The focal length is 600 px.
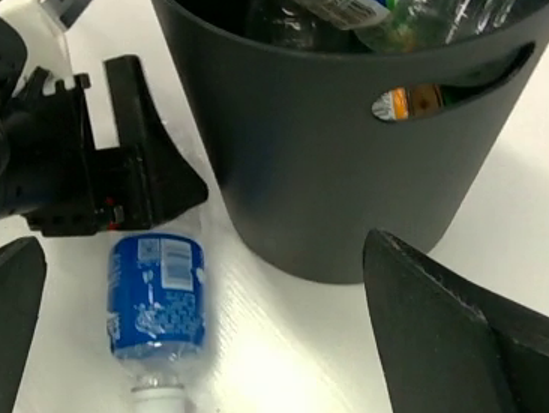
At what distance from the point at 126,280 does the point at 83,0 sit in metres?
0.170

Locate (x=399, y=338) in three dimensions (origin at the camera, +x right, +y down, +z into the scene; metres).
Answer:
(0.025, 0.026, 0.124)

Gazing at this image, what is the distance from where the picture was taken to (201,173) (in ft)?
1.521

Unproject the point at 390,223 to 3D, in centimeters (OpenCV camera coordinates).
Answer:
(6.1, 0.8, 32.0)

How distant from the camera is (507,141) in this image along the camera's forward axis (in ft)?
1.517

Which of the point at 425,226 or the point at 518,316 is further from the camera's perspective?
the point at 425,226

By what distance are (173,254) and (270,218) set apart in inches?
2.64

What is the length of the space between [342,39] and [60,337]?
0.279 m

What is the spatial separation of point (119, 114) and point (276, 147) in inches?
4.57

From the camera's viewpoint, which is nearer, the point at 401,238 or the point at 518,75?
the point at 518,75

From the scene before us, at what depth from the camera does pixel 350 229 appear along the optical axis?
325mm

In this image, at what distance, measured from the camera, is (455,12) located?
266 mm

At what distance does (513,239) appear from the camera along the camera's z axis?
0.427 meters

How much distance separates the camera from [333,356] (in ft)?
1.300

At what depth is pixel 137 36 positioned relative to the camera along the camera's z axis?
1.759ft

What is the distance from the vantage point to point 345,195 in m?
0.289

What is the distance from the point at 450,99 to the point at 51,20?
0.709 feet

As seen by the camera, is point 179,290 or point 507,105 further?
point 179,290

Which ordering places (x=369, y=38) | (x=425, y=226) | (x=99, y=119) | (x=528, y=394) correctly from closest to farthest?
(x=528, y=394) → (x=369, y=38) → (x=425, y=226) → (x=99, y=119)

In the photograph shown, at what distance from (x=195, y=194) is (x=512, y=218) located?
0.224 m

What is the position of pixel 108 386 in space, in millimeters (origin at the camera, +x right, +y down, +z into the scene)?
(-111, 120, 393)

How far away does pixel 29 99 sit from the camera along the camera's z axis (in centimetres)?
30.8

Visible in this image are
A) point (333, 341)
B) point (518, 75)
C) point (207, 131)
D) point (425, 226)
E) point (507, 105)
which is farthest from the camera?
point (333, 341)
